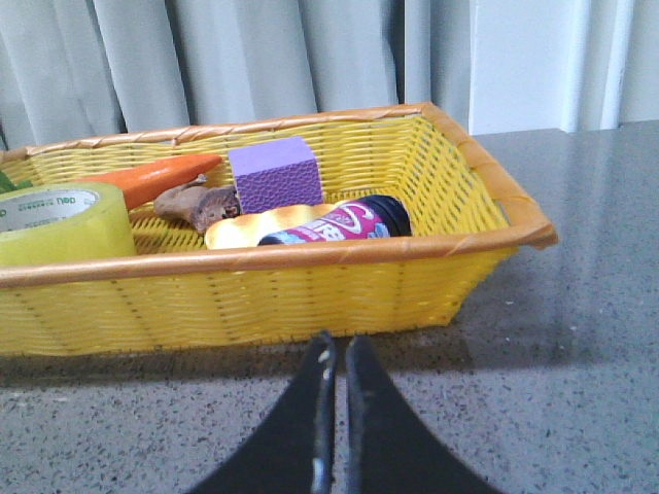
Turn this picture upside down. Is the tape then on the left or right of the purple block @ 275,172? right
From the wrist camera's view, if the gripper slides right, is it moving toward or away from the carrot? away from
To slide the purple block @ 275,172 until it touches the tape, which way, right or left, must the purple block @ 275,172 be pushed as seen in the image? left
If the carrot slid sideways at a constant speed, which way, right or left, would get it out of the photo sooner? left
